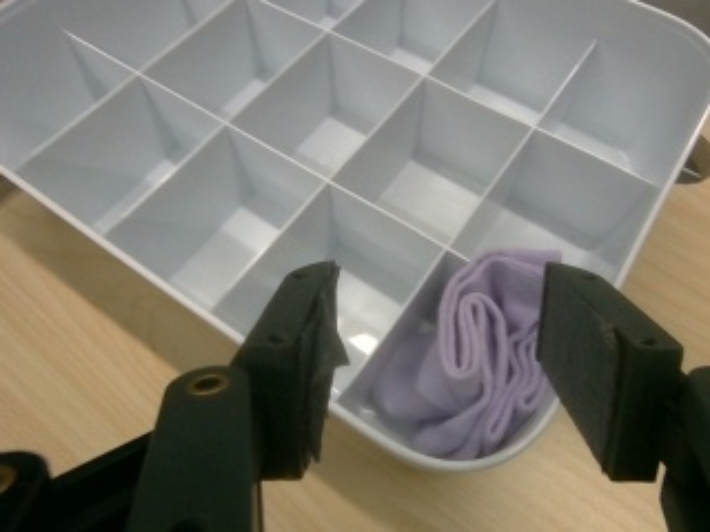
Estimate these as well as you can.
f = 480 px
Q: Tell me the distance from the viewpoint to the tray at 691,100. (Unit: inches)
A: about 8 in
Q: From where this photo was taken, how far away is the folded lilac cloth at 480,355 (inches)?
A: about 7 in
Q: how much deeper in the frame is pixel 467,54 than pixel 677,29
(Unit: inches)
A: about 2 in
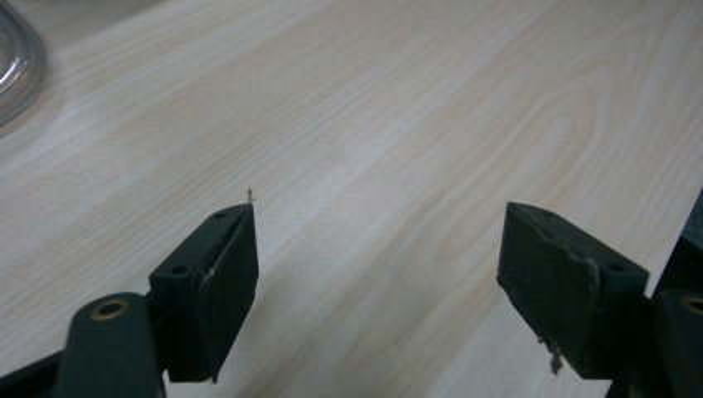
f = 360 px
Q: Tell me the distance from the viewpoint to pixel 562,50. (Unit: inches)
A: about 8 in
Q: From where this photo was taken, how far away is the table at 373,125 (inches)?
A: about 6 in
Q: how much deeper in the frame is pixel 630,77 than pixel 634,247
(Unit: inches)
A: about 2 in
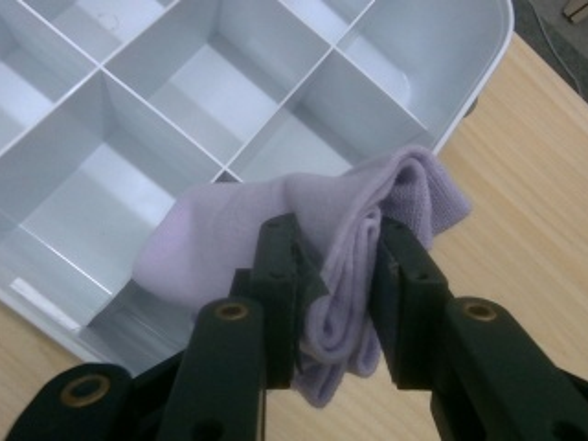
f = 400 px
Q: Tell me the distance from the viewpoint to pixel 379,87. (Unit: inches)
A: about 7 in
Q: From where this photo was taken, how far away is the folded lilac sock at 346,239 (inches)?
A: about 3 in
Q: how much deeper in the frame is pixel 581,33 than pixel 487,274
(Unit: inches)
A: about 40 in
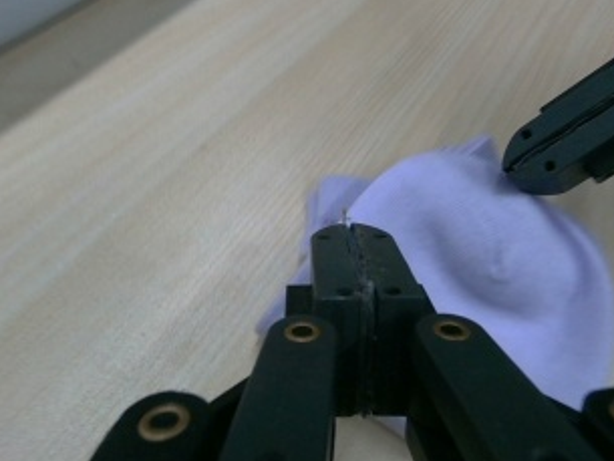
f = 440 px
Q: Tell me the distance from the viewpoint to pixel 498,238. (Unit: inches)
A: about 4 in
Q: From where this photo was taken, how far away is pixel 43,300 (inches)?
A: about 5 in
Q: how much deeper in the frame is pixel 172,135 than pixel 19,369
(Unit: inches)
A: about 2 in
